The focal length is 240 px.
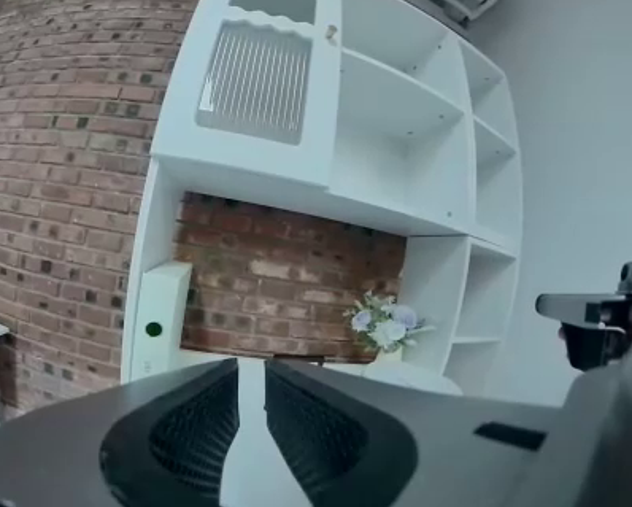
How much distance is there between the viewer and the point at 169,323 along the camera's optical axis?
32.5 centimetres

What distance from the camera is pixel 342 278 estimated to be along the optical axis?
0.82m

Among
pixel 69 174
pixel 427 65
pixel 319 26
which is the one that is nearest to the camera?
pixel 319 26

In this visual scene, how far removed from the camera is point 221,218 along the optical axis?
657 millimetres

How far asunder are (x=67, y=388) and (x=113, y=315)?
14.27 inches

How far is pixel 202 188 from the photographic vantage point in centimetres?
51.6

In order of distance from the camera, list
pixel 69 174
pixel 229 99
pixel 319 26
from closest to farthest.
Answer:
pixel 229 99, pixel 319 26, pixel 69 174

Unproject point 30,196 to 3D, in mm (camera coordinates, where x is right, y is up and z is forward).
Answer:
(-882, 175, 409)

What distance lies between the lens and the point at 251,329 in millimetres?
714

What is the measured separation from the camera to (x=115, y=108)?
50.5 centimetres

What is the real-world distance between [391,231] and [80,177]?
1.00 meters

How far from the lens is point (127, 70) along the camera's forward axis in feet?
1.66

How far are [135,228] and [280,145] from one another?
1.676ft

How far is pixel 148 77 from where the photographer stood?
0.54m

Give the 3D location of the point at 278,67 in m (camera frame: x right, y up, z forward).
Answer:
(-0.053, 0.350, 0.378)

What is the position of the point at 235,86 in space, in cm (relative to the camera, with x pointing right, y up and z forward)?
(-12.7, 29.6, 35.1)

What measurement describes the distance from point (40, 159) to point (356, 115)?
1042 mm

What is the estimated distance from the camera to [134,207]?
558 millimetres

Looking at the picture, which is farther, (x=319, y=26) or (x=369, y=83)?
(x=369, y=83)

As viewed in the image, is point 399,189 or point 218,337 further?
point 399,189

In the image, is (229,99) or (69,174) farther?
(69,174)

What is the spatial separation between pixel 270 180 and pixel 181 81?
9.34 inches

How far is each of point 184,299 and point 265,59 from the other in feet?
1.81
